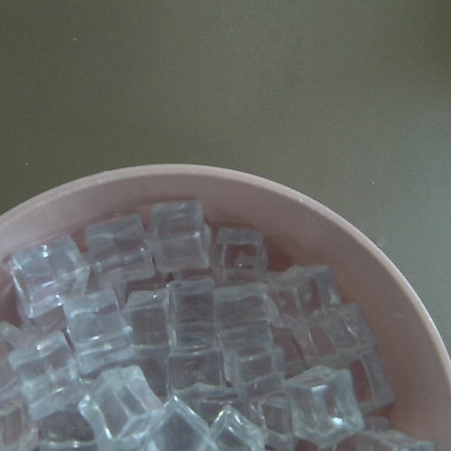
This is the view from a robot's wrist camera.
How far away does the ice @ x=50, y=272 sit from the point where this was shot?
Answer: Roughly 16.5 centimetres.
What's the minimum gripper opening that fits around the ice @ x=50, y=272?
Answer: Roughly 2.7 centimetres.
